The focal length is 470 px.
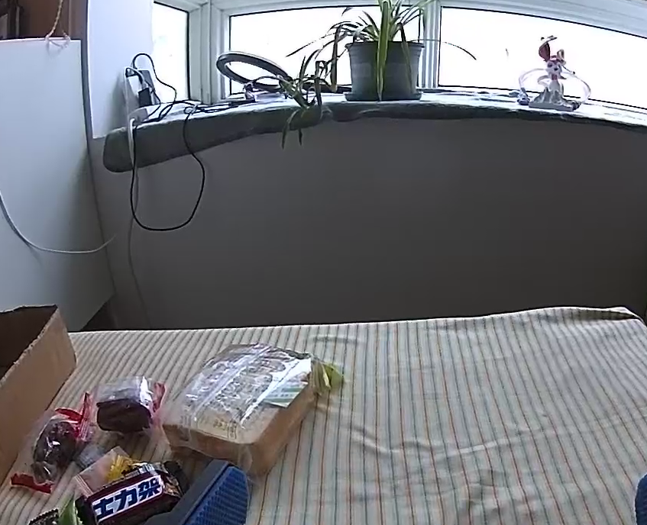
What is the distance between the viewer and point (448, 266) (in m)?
0.823

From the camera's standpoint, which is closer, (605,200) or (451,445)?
(451,445)

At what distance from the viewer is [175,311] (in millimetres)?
903

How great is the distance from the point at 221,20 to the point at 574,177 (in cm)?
121.4

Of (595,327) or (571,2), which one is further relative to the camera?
(571,2)

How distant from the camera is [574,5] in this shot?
1.239 metres

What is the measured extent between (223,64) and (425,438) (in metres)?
1.359

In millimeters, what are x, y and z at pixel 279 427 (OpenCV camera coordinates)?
(-33, 108, 302)

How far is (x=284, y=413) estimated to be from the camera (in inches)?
12.20

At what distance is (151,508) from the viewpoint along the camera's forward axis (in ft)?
0.837

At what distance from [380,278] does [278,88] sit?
32.11 inches

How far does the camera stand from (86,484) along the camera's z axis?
0.913ft

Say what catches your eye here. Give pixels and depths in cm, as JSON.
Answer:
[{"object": "potted plant", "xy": [383, 59], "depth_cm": 73.6}, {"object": "striped cloth", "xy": [512, 464], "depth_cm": 26.8}]

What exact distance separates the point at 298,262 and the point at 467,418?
561 mm

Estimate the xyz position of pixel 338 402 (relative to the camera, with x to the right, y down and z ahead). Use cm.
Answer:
(1.0, 10.7, 35.1)

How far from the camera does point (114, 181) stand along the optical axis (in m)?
0.831

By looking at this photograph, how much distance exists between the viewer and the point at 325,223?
817mm

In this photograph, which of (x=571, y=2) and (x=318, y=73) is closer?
(x=318, y=73)
